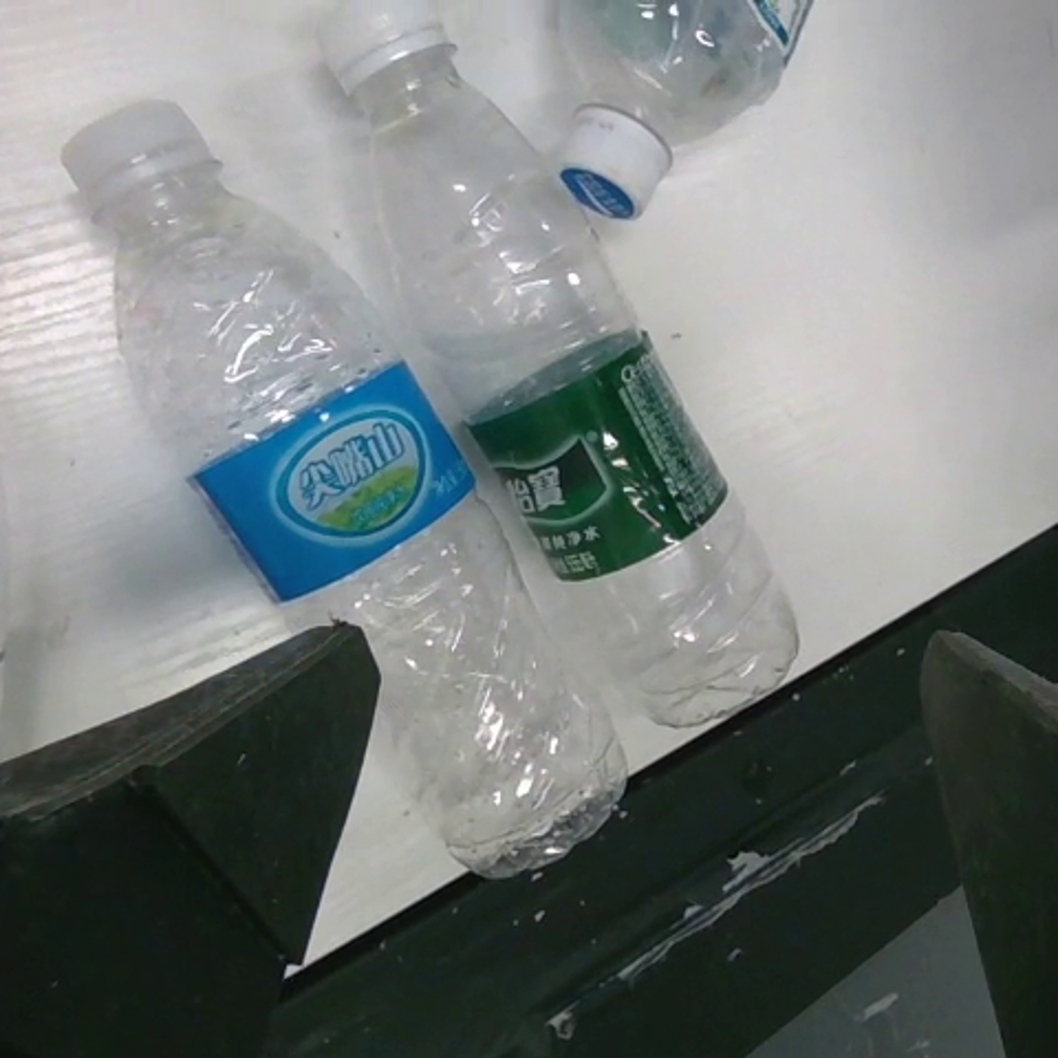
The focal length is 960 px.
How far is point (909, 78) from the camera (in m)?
0.386
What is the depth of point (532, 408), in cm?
26.7
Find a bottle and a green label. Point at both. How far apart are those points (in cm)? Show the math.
Bottle: pixel (554, 375), depth ≈ 26.8 cm
Green label: pixel (594, 446), depth ≈ 26.7 cm
Difference in the image plane ≈ 2.3 cm
Depth difference = 26.8 − 26.7 = 0.1 cm
Straight-line distance = √(difference in the image plane² + depth difference²) = √(2.3² + 0.1²) = 2.3 cm
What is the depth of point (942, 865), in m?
0.440
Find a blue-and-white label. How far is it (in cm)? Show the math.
Position in the image: (353, 479)
Edges: (238, 544), (444, 426)
Apparent span = √((444 − 238)² + (544 − 426)²) = 237 px
True span ≈ 5.9 cm
Depth = focal length × true span / apparent span = 960 × 5.9 / 237 = 23.9 cm
